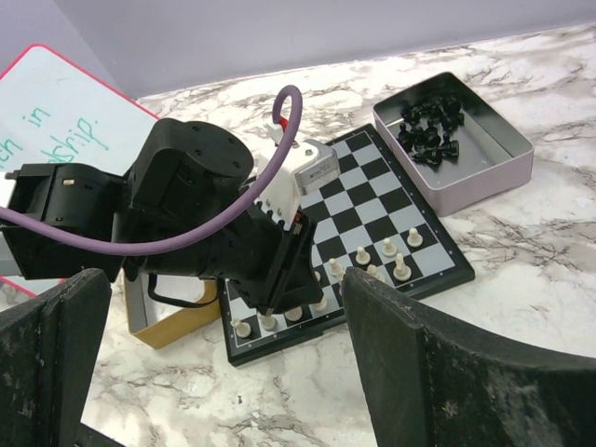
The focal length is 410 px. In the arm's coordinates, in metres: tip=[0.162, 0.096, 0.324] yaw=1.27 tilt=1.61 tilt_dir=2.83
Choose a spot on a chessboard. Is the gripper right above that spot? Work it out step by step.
Chessboard: pixel (368, 207)
Spot straight below the gripper: below the picture
Gap right in the picture ≈ 0.053 m
Gap up in the picture ≈ 0.274 m
Picture right, in the arm's axes = (cos(yaw), sin(yaw)) = (cos(1.27), sin(1.27)) = (0.296, 0.955)
Picture up, in the arm's axes = (-sin(yaw), cos(yaw)) = (-0.955, 0.296)
Move = gap right · picture right + gap up · picture up = 0.053 · (0.296, 0.955) + 0.274 · (-0.955, 0.296) = (-0.246, 0.132) m
New position = tip + move = (0.162, 0.096) + (-0.246, 0.132) = (-0.084, 0.228) m
Distance to move = √((-0.246)² + 0.132²) = 0.279 m
Lined up (within 0.02 m)? 0.279 ≥ 0.02, so no
